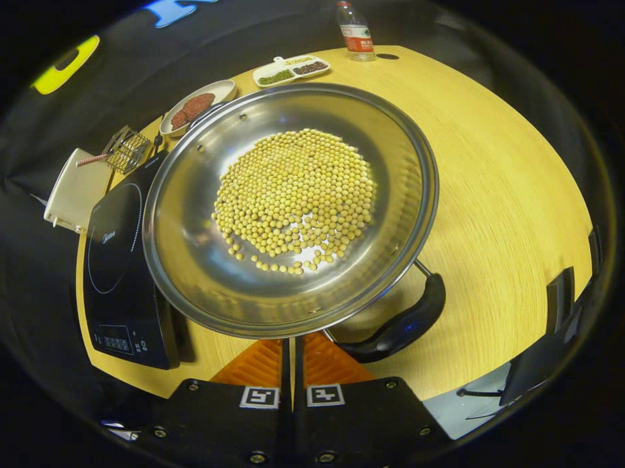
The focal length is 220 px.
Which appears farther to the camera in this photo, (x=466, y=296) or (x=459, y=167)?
(x=459, y=167)

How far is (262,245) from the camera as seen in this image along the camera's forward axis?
0.190 m

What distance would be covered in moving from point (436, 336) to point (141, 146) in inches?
25.06

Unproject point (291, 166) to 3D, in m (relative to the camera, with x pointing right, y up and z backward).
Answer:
(-0.020, 0.078, -0.208)

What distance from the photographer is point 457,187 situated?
19.1 centimetres

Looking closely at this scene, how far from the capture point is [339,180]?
0.193 meters

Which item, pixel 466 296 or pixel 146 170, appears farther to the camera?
pixel 146 170

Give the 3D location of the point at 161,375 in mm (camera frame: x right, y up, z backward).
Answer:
(-211, -235, -186)

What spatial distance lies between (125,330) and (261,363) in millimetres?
240

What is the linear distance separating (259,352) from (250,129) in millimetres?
251

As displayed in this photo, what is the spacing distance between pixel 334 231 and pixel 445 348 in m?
0.164

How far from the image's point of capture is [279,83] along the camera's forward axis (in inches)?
12.37

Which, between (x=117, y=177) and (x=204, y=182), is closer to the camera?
(x=204, y=182)

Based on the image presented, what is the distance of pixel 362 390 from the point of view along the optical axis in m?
0.061

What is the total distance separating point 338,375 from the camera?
82mm

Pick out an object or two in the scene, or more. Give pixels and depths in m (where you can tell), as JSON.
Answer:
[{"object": "bottle", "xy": [354, 35]}, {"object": "wooden table", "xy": [502, 193]}, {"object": "wire basket", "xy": [125, 151]}, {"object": "black induction cooktop", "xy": [115, 260], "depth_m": 0.207}, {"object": "wide steel pot", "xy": [192, 260]}]

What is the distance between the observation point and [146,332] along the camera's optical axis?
0.543ft

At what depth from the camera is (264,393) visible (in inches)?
2.34
